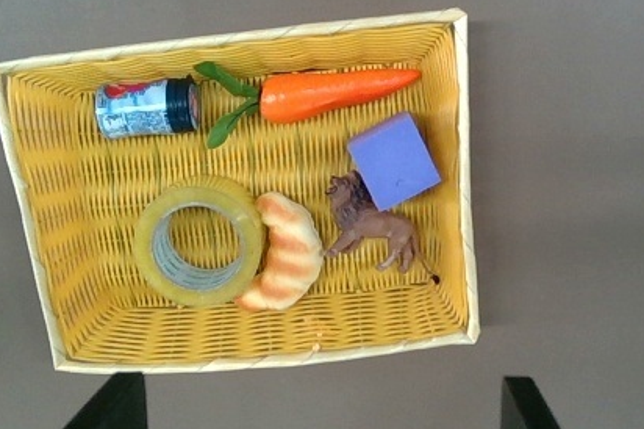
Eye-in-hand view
[INFO] required lateral move for the purple foam cube: Right
[INFO] required lateral move for the little dark jar: Left
[INFO] required lateral move for the orange toy carrot seen at <291, 97>: Left
[INFO] the purple foam cube up/down offset (gripper frame): Up by 3.1cm
[INFO] Gripper-view vertical move to the little dark jar: Up
[INFO] L/R offset to the small brown lion figurine: Right by 0.6cm
[INFO] tool tip to the purple foam cube along axis: 35.0cm
